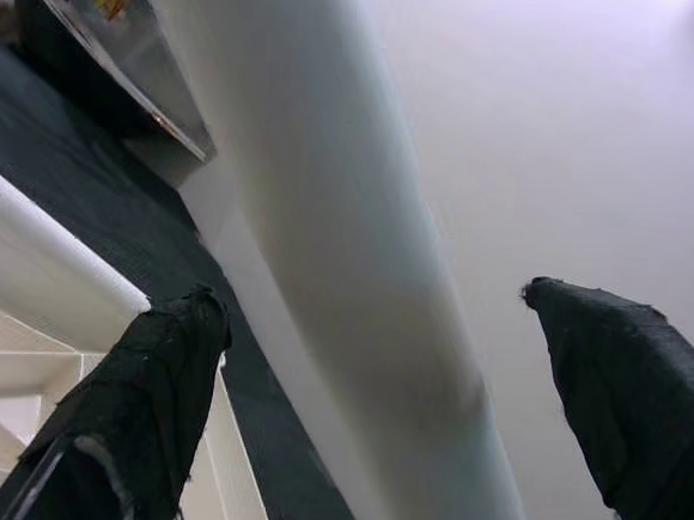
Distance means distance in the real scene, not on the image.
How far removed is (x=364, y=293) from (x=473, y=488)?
51 millimetres

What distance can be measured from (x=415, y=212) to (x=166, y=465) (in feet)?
0.191

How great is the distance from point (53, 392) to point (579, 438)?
0.291m

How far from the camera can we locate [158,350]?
72 millimetres

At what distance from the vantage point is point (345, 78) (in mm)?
78

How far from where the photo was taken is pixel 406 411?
0.320ft

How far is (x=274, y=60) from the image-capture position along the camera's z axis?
7.5cm

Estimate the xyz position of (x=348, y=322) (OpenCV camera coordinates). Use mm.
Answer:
(0, 12, 91)

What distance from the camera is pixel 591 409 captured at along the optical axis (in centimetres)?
8.1

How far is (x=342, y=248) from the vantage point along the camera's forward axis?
86 mm

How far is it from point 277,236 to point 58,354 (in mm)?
265

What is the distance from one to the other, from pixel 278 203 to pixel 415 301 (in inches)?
1.21

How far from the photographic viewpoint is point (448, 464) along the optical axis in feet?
0.333

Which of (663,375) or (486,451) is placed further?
(486,451)

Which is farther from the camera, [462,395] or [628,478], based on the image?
[462,395]

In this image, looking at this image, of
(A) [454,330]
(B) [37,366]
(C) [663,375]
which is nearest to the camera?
(C) [663,375]

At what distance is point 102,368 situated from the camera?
0.069 metres

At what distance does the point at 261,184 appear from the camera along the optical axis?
8.4cm

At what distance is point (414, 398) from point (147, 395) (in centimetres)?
5.1

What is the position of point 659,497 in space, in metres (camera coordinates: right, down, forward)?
(0.042, 0.032, 0.066)

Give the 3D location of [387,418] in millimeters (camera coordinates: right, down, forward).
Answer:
(8, 32, 98)

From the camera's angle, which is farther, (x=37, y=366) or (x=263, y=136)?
(x=37, y=366)

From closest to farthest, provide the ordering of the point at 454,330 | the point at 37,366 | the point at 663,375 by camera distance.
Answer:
the point at 663,375 → the point at 454,330 → the point at 37,366
